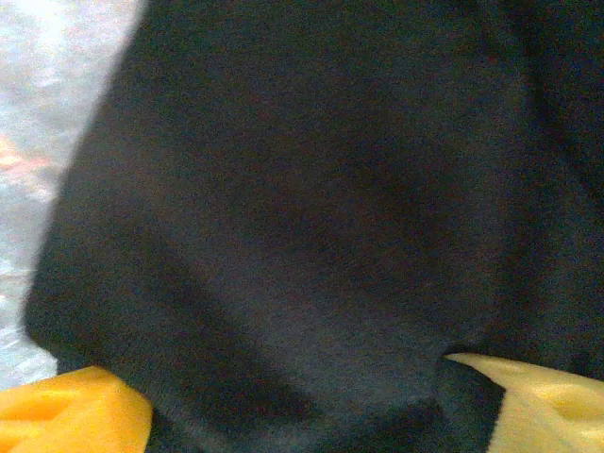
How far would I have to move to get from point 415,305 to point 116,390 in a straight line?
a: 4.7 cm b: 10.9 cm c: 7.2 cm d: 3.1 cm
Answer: c
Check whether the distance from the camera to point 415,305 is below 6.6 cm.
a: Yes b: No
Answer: b
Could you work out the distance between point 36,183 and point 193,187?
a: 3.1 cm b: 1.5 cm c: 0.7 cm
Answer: a
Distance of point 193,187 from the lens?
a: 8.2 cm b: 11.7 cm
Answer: a
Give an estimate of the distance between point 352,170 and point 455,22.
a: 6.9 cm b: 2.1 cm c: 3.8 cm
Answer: c
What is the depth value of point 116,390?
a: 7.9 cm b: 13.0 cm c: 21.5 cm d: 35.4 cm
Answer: a
